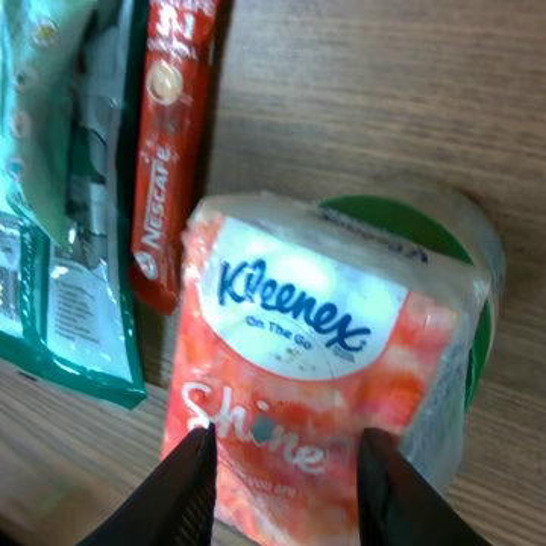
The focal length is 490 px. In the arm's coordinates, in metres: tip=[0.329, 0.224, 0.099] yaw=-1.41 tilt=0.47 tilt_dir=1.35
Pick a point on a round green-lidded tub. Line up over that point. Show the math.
Round green-lidded tub: at (445, 225)
Going straight down, the gripper lands at: (286, 450)
Error right in the image ≈ 0.019 m
Error up in the image ≈ 0.038 m
Image right, in the arm's axes = (cos(yaw), sin(yaw)) = (cos(-1.41), sin(-1.41)) = (0.160, -0.987)
Image up, in the arm's axes = (-sin(yaw), cos(yaw)) = (0.987, 0.160)
Move = error right × image right + error up × image up = 0.019 × (0.160, -0.987) + 0.038 × (0.987, 0.160) = (0.041, -0.013) m
Target = tip + move = (0.329, 0.224) + (0.041, -0.013) = (0.370, 0.211) m
Length of the move = √(0.041² + (-0.013)²) = 0.043 m
Lined up already (within 0.02 m)? 0.043 ≥ 0.02, so no
